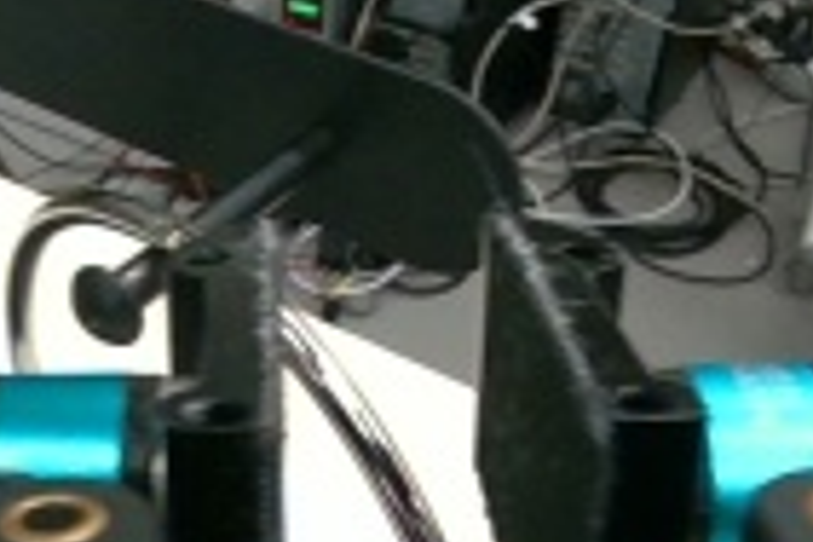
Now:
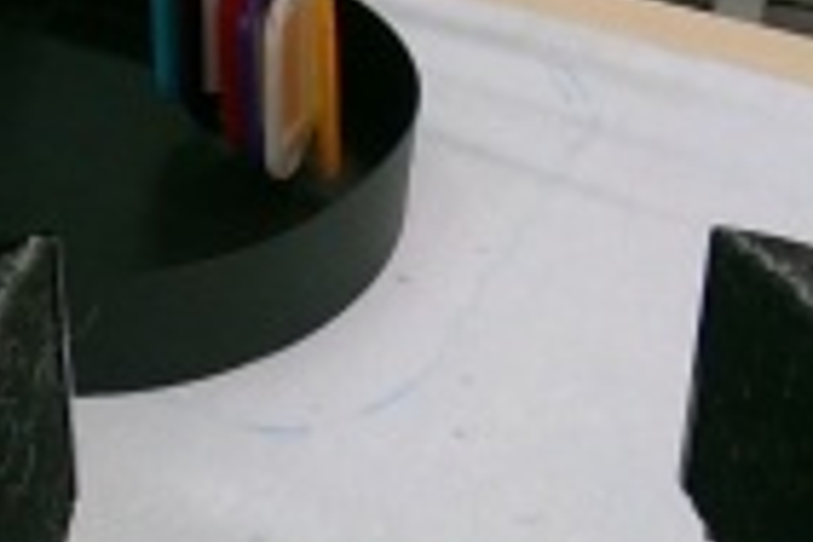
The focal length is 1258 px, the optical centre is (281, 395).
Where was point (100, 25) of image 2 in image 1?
out of view
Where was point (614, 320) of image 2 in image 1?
out of view
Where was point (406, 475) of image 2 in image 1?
out of view
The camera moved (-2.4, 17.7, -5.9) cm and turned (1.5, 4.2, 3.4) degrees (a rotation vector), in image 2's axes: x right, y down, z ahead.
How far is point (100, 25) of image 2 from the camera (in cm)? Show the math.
Match in image 1: out of view, so can't triangulate
Depth ≈ 36.2 cm
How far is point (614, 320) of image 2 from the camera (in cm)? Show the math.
Match in image 1: out of view, so can't triangulate
Depth ≈ 27.4 cm
